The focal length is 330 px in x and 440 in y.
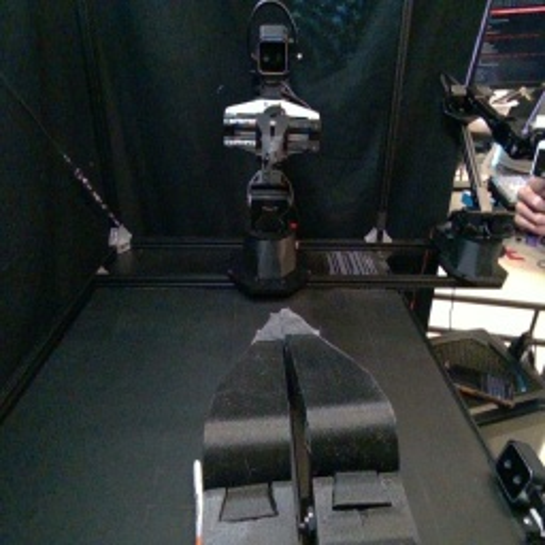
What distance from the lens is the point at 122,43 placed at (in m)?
0.833

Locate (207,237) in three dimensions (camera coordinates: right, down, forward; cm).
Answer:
(-19.4, -8.8, 100.4)

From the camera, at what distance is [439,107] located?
91.1 centimetres

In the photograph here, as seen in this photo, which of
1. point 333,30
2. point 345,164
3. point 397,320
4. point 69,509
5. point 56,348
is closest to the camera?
point 69,509

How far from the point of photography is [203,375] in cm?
58.3

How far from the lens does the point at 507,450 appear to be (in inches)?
17.89

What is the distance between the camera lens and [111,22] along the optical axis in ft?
2.660

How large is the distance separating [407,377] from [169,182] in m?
0.728

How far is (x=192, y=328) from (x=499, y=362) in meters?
0.864

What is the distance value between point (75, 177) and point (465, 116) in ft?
3.190

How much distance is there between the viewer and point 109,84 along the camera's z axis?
842mm

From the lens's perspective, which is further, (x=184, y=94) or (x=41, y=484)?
(x=184, y=94)

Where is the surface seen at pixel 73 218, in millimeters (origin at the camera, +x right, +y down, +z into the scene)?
(-441, -97, 733)

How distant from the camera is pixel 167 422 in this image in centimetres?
50.9

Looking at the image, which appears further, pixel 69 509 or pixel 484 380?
pixel 484 380

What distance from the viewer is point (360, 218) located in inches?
39.95

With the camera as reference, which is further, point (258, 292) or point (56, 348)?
point (258, 292)

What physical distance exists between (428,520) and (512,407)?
57.6cm

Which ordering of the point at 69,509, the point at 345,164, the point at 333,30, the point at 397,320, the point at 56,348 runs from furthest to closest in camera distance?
the point at 345,164
the point at 333,30
the point at 397,320
the point at 56,348
the point at 69,509

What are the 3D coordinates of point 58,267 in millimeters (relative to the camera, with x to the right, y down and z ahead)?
(-442, -14, 683)

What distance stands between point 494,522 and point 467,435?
0.369 ft

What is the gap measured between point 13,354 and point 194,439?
34.5 cm

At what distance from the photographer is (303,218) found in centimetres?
101.3
